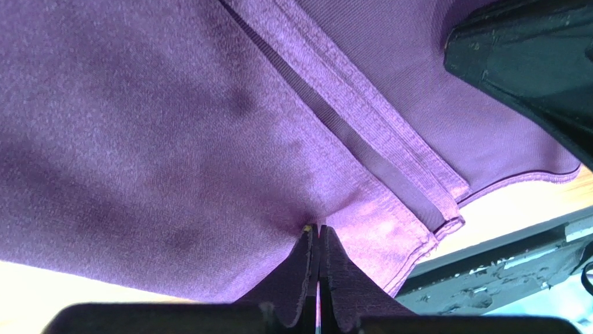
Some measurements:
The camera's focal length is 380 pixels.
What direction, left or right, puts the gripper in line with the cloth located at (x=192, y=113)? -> Left.
